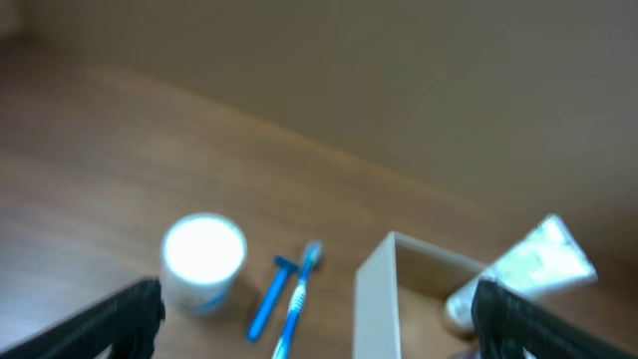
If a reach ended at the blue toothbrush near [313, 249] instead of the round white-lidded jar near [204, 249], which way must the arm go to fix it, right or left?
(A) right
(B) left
(B)

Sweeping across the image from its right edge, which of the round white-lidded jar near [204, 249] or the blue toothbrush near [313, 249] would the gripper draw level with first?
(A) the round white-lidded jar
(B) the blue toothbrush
(B)

